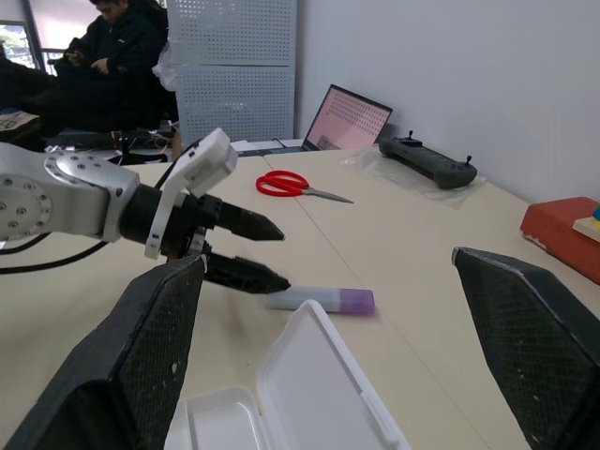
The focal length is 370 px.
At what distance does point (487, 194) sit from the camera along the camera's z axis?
0.672 meters

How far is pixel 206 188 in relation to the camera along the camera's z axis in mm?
275

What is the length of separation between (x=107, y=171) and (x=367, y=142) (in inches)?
33.93

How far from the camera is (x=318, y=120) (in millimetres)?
1302

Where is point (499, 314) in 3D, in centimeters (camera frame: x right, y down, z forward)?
(4.5, 2.0, 8.1)

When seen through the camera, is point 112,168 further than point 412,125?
No

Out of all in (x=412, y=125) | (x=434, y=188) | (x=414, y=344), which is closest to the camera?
(x=414, y=344)

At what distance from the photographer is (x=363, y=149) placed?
2.762ft

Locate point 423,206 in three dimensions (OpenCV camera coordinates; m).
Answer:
(0.213, -0.031, 0.616)

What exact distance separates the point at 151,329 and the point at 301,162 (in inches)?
27.92

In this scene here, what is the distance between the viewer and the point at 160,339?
2.79 inches

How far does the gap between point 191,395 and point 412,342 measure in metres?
0.204

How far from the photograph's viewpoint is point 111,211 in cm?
27.4

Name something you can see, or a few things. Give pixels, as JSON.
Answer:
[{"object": "person", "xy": [112, 47]}]

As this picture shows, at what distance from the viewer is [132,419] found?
2.37 inches

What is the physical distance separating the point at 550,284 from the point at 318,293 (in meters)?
0.316

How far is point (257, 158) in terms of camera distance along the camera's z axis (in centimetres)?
76.1

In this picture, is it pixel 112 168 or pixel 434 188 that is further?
pixel 434 188
